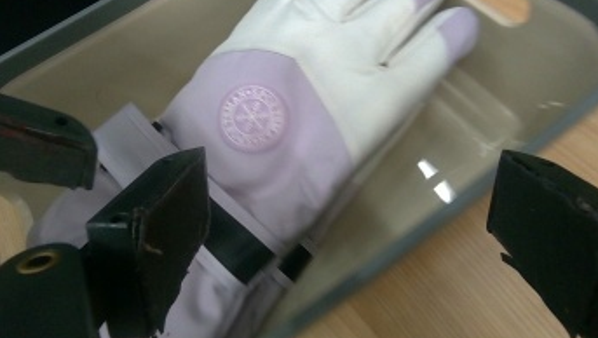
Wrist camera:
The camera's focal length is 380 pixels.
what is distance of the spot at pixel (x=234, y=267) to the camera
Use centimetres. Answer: 14.3
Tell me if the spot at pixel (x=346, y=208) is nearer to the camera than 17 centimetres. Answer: No
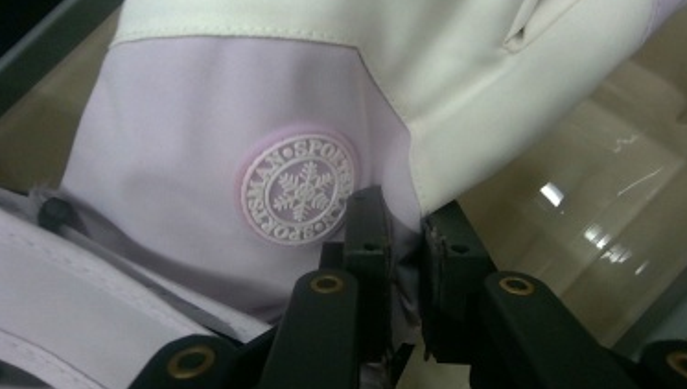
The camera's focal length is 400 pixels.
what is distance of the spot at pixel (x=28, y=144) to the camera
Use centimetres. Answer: 16.0
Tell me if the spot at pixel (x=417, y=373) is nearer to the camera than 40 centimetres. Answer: Yes
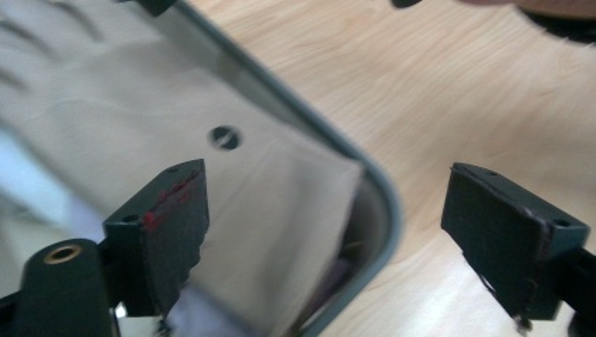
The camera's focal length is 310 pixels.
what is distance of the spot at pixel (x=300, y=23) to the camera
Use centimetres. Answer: 37.0
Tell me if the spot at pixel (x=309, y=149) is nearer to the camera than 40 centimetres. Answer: Yes
